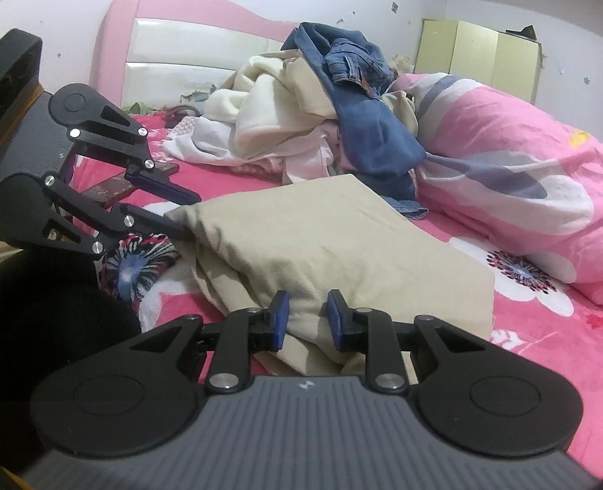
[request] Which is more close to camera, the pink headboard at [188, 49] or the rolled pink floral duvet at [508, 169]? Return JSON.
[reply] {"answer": "rolled pink floral duvet"}
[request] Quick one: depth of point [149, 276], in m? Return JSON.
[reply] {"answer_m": 0.204}
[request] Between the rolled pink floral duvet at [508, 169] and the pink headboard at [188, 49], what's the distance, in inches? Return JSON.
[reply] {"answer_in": 48.5}
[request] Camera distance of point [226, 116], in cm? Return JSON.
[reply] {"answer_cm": 47.4}
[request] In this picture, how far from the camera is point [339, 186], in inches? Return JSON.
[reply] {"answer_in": 11.4}
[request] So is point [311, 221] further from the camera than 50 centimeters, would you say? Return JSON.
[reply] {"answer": false}
